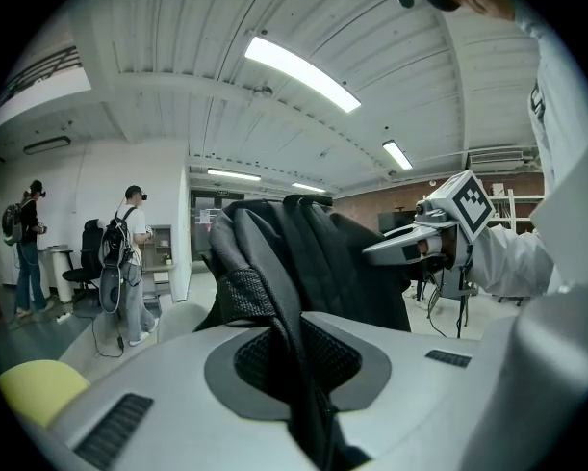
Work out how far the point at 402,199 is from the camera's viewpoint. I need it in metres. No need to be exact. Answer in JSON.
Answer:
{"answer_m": 3.4}
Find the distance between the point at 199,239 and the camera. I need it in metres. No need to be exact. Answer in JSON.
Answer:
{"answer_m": 4.2}
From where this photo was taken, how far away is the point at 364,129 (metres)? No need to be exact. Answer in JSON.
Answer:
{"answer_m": 1.9}
